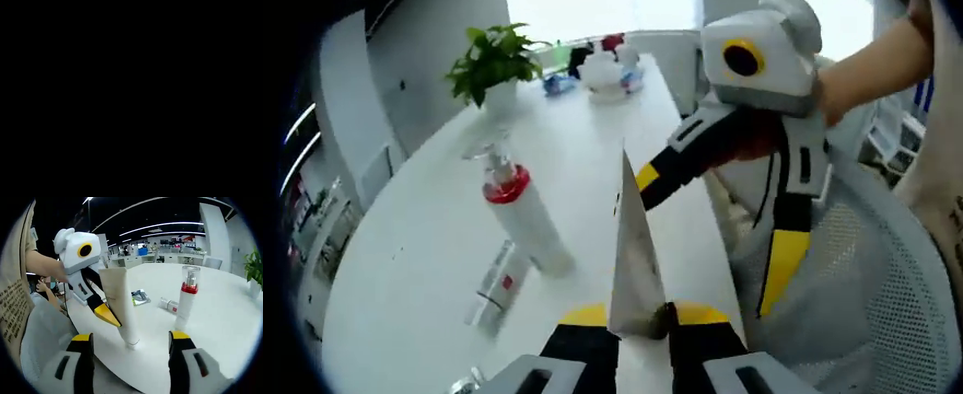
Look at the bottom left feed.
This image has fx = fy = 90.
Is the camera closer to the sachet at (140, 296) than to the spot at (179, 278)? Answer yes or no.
yes

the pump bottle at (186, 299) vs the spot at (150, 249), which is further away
The spot at (150, 249) is the more distant one.

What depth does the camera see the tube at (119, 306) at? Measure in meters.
Roughly 0.120 meters from the viewpoint.

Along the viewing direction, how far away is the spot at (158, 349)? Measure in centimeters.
About 16.8 centimeters.

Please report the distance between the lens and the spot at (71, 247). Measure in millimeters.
The camera is 92 millimeters from the spot at (71, 247).

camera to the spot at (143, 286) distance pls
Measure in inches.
I'd say 20.0 inches.

